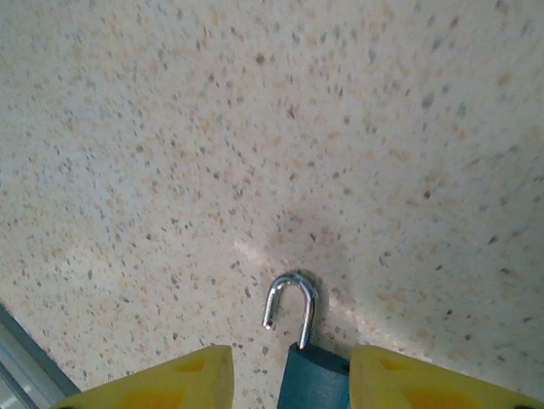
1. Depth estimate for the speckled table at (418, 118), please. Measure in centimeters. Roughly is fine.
12
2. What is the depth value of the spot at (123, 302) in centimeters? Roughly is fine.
19
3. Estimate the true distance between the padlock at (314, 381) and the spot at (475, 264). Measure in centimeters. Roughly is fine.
6
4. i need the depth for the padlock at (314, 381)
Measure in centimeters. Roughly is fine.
13
